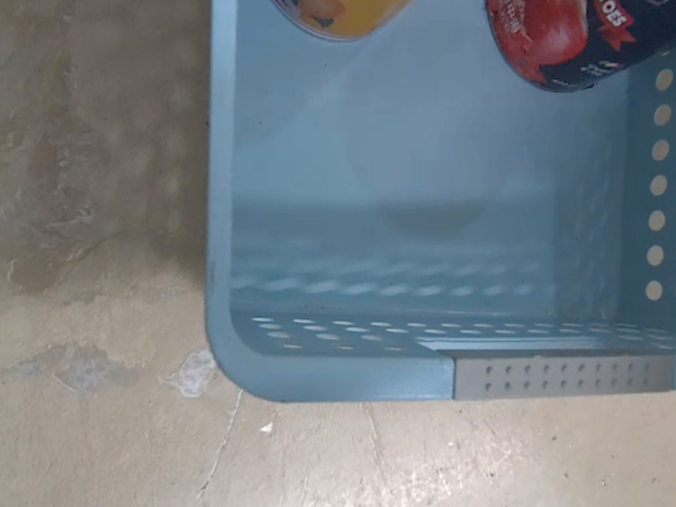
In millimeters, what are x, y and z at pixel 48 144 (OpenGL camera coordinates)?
(-96, 33, -199)

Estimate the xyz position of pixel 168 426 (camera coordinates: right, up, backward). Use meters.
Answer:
(-0.061, -0.060, -0.205)

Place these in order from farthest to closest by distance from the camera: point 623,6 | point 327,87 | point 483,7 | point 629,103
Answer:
point 629,103 > point 483,7 > point 327,87 > point 623,6

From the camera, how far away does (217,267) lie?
5.07 inches

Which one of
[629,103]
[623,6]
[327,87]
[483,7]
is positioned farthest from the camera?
[629,103]

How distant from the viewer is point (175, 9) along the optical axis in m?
0.212

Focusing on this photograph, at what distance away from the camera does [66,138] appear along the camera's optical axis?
0.201 meters

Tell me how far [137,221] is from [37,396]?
0.212ft

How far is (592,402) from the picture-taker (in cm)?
25.9

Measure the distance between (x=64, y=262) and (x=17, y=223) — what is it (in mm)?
18

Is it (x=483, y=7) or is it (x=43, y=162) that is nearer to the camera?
(x=43, y=162)

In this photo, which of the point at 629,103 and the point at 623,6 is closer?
the point at 623,6

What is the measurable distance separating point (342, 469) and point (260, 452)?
0.034 metres

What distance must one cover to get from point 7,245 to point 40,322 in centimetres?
2.5

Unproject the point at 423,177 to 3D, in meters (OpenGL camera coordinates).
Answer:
(0.036, 0.029, -0.235)

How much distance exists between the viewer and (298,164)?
22.0 cm

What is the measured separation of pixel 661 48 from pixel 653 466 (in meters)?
0.191

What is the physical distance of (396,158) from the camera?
232 mm

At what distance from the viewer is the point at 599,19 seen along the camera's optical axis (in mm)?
200

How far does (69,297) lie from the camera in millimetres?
199

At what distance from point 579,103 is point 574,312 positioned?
3.63 inches

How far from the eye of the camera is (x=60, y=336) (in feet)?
0.647

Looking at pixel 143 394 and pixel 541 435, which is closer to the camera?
pixel 143 394
